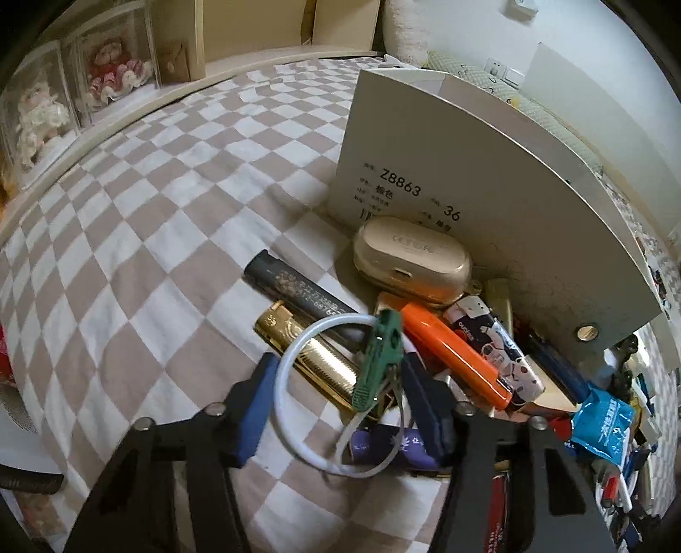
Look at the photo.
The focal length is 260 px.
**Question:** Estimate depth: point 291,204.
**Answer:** 18.8 cm

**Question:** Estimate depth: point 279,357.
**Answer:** 12.6 cm

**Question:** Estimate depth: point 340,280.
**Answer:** 16.4 cm

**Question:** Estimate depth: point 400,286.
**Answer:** 14.8 cm

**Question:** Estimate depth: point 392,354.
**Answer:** 11.7 cm

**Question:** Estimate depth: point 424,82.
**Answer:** 20.8 cm

